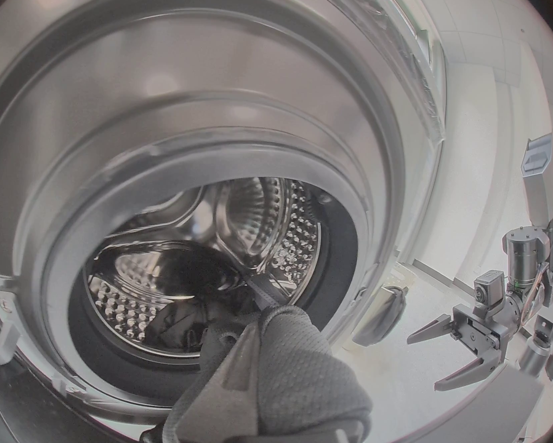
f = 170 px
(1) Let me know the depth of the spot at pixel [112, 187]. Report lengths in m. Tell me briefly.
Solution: Close to 0.049 metres.
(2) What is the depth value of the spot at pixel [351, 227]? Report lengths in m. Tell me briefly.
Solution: Roughly 0.159 metres.
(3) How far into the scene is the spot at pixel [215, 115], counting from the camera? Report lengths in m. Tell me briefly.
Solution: Close to 0.066 metres.
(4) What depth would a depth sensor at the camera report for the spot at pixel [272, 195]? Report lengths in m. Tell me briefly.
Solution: 0.458 metres or so.
